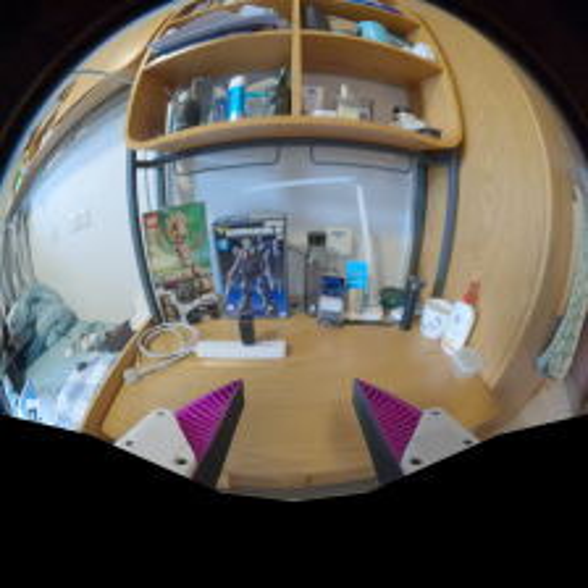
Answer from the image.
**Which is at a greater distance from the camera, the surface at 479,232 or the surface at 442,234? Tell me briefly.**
The surface at 442,234, I'd say.

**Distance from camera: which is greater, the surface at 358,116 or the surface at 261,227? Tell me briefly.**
I think the surface at 261,227.

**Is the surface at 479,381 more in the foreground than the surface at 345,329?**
Yes.

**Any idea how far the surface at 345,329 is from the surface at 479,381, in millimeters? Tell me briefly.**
422 mm

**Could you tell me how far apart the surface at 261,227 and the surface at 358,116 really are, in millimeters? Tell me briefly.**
My estimate is 365 mm.

